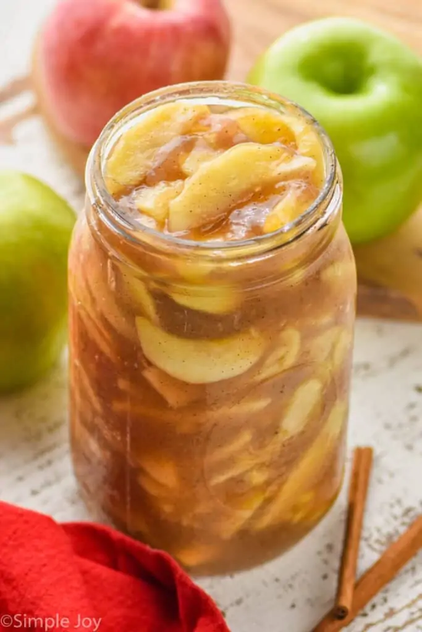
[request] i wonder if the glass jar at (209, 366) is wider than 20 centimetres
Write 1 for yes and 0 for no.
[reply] 0
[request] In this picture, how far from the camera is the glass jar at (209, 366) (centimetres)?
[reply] Depth: 47.6 centimetres.
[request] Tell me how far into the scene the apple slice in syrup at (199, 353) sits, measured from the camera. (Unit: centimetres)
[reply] Estimated at 47.3 centimetres.
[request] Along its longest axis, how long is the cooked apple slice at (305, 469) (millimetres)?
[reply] It's 53 millimetres long.
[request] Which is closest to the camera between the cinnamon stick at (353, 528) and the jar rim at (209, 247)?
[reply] The jar rim is the nearer one.
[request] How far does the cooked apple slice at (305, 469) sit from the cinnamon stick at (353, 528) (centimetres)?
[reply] It's about 4.4 centimetres.
